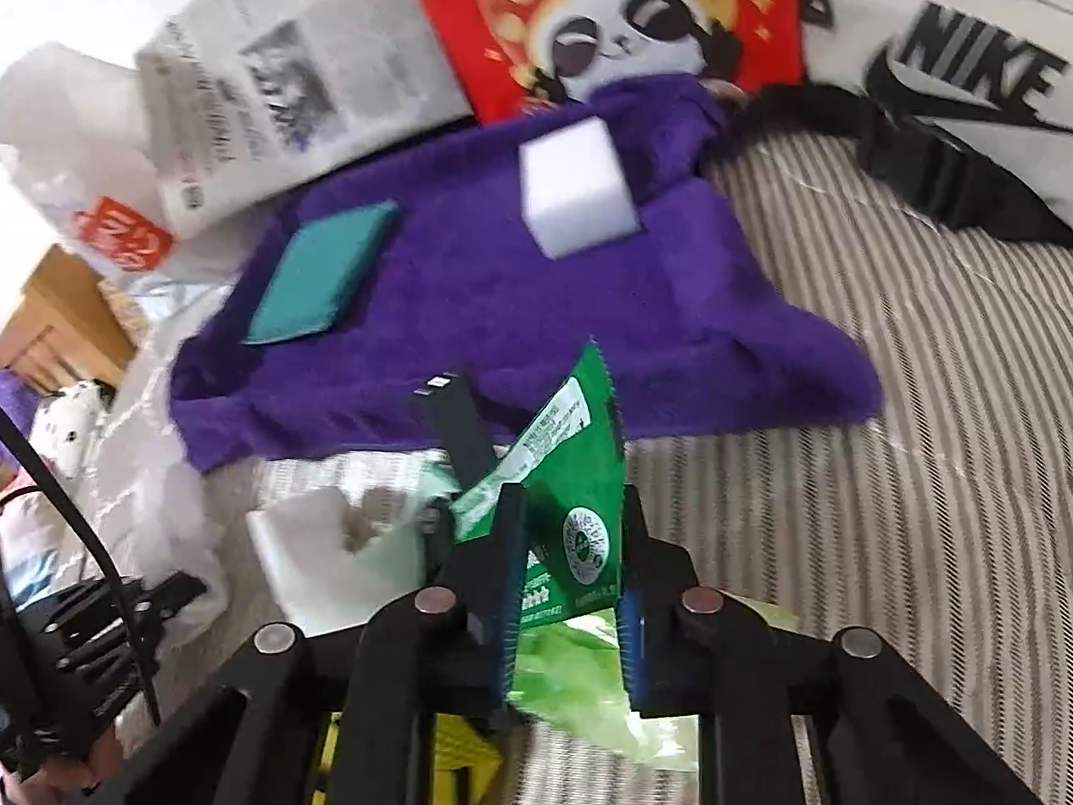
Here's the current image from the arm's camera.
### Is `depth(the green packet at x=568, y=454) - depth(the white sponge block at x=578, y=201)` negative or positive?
Negative.

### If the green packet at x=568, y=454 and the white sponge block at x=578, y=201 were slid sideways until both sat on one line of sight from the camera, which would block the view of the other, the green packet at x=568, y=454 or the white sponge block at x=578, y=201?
The green packet.

